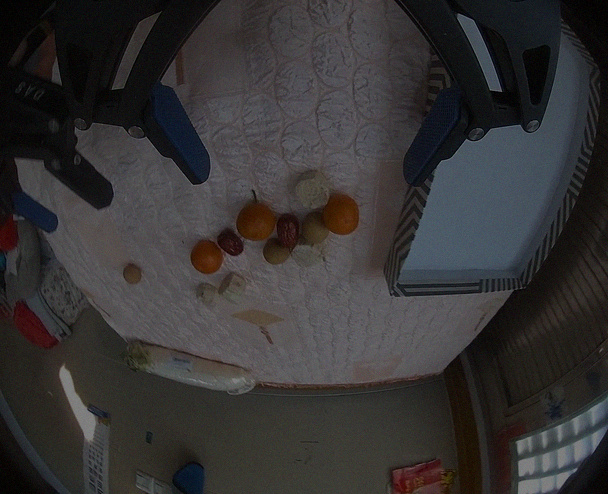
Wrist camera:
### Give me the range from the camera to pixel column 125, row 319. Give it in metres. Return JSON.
{"value_m": 0.363}

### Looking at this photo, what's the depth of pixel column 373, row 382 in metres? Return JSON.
{"value_m": 0.519}

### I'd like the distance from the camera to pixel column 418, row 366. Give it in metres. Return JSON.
{"value_m": 0.458}

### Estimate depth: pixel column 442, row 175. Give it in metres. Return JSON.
{"value_m": 0.172}

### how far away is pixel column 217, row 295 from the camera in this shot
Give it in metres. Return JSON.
{"value_m": 0.277}

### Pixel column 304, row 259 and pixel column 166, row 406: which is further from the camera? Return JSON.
{"value": "pixel column 166, row 406"}

